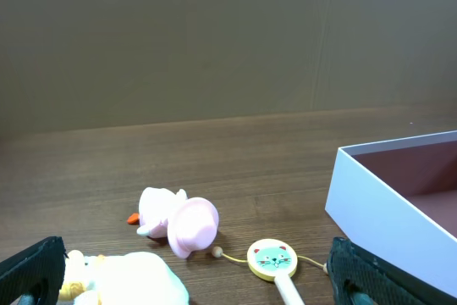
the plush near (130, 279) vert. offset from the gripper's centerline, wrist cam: 4.2 inches down
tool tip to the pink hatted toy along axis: 6.0 inches
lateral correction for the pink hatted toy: left
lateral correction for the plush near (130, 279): 2.0 inches left
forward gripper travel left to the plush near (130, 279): 3.0 inches
